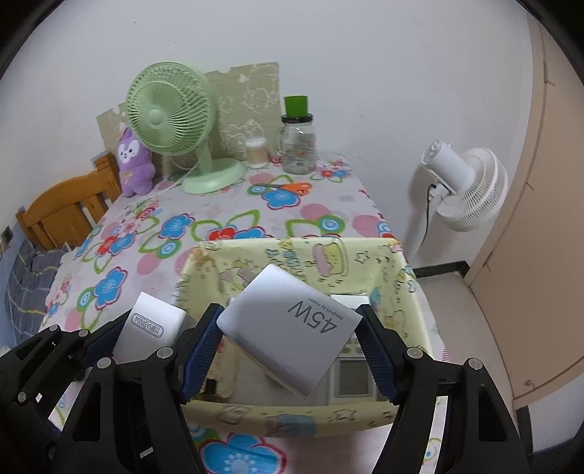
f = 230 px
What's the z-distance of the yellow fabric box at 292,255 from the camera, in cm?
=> 20.8 cm from the camera.
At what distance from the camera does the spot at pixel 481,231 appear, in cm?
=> Somewhere near 86.0 cm.
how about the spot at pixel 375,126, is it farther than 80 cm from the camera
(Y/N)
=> N
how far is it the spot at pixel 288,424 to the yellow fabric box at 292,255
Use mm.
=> 144 mm or so.
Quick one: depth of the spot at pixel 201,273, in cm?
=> The depth is 20.4 cm.
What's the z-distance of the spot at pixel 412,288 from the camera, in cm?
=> 15.6 cm, roughly.
